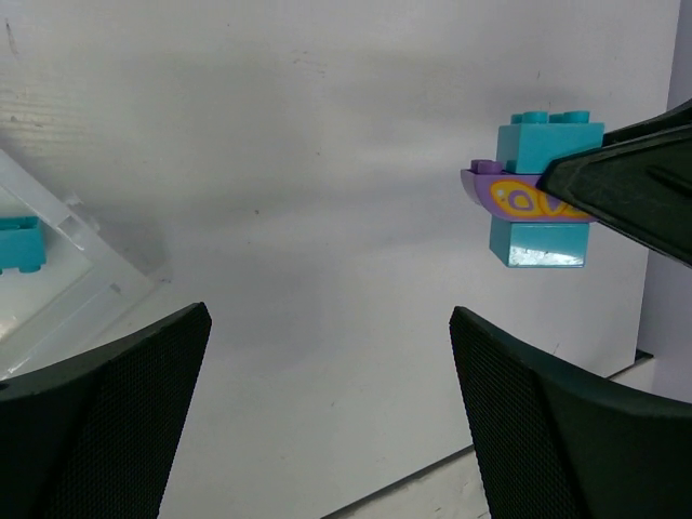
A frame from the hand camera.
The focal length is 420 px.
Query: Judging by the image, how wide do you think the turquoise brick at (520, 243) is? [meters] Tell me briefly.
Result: The turquoise brick at (520, 243) measures 0.017 m across.
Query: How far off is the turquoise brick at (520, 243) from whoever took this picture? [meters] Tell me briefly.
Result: The depth of the turquoise brick at (520, 243) is 0.170 m.
